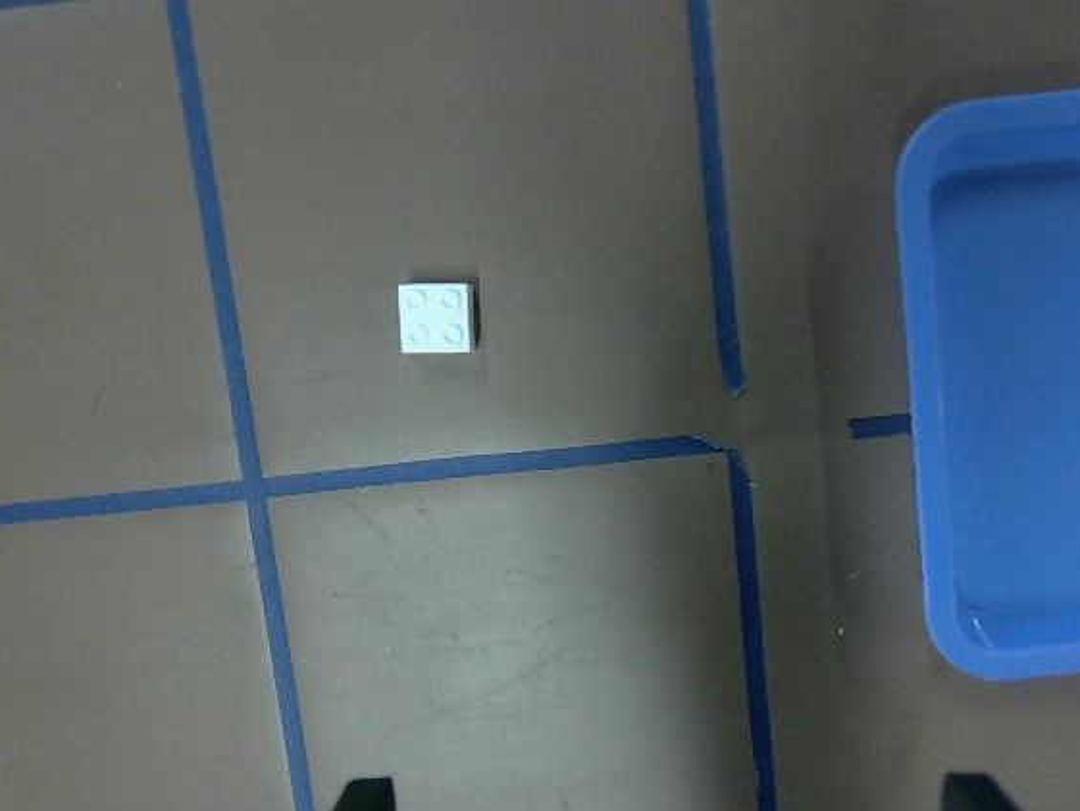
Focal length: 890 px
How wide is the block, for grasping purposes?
~4.1cm
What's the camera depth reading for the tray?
~45.6cm
